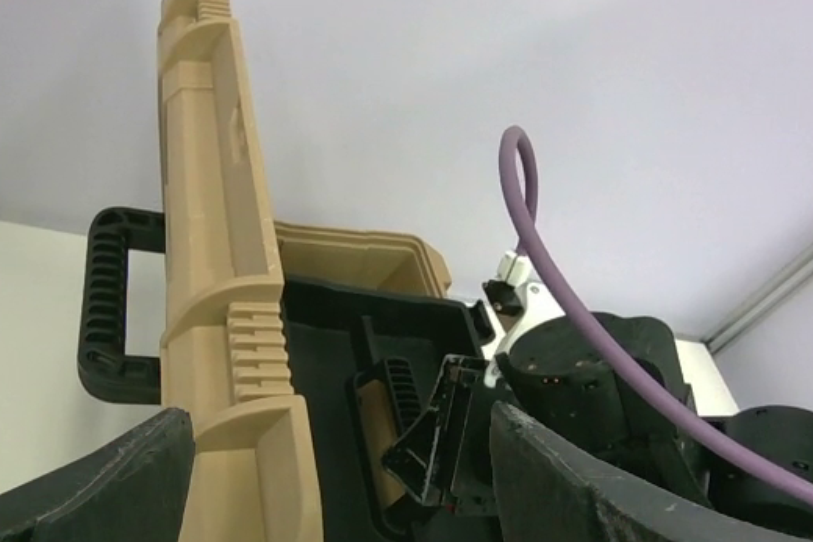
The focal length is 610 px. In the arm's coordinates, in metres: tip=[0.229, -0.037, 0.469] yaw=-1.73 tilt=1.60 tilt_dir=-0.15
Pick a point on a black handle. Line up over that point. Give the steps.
Black handle: pixel (113, 377)
Spot straight below the gripper: (300, 495)
Offset right in the image ~ -0.078 m
Offset up in the image ~ 0.113 m
Image right, in the arm's axes = (cos(yaw), sin(yaw)) = (cos(-1.73), sin(-1.73)) = (-0.159, -0.987)
Image up, in the arm's axes = (-sin(yaw), cos(yaw)) = (0.987, -0.159)
Move = offset right * image right + offset up * image up = -0.078 * (-0.159, -0.987) + 0.113 * (0.987, -0.159) = (0.124, 0.059) m
Goal = tip + move = (0.229, -0.037) + (0.124, 0.059) = (0.353, 0.022) m
Distance to move = sqrt(0.124**2 + 0.059**2) = 0.137 m
Lined up to begin with (within 0.02 m)? 0.137 >= 0.02, so no
